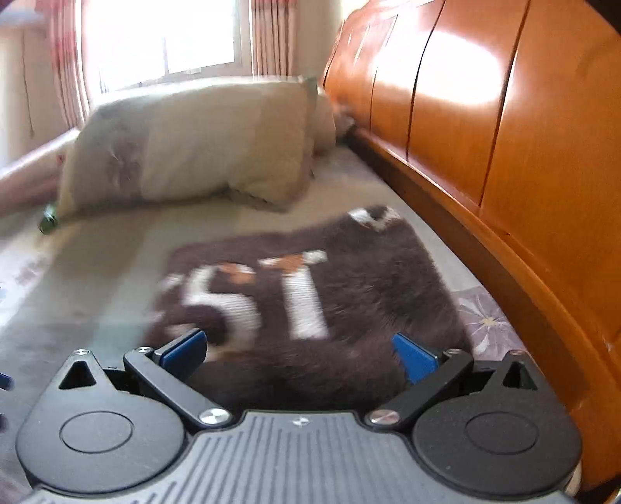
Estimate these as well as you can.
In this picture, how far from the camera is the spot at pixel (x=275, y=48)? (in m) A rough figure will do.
~1.81 meters

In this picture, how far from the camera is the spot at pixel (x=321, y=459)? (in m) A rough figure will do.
~0.05 meters

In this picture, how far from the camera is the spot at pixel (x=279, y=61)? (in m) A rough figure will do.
~1.89 meters

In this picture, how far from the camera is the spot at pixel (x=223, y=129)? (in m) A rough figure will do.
~0.54 meters

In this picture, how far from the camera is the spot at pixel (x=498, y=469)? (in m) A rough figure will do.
~0.04 meters

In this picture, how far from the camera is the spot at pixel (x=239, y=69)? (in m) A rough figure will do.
~2.01 meters

